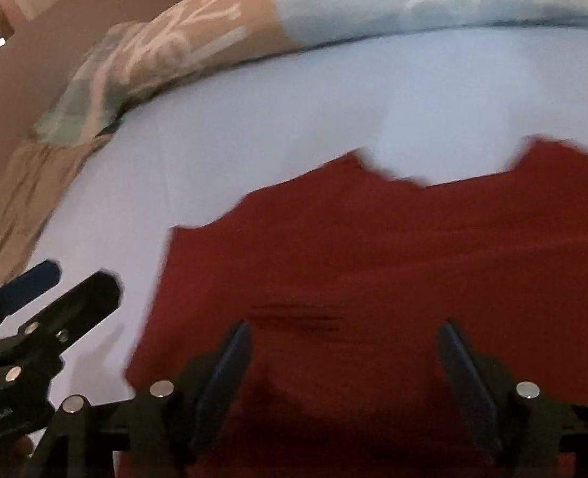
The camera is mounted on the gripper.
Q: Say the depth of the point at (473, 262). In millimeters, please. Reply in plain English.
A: The distance between the lens and the point at (473, 262) is 161 mm.
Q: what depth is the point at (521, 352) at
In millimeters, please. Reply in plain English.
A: The point at (521, 352) appears at a camera distance of 122 mm.
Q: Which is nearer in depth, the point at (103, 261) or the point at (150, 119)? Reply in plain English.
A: Of the point at (103, 261) and the point at (150, 119), nearest the camera position is the point at (103, 261).
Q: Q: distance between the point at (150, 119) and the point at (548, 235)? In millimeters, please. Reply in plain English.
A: The 3D distance between the point at (150, 119) and the point at (548, 235) comes to 729 mm.
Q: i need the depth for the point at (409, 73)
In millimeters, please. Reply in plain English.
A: The distance between the lens and the point at (409, 73) is 331 mm.
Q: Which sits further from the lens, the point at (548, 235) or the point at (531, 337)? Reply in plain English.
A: Of the point at (531, 337) and the point at (548, 235), the more remote from the camera is the point at (548, 235).
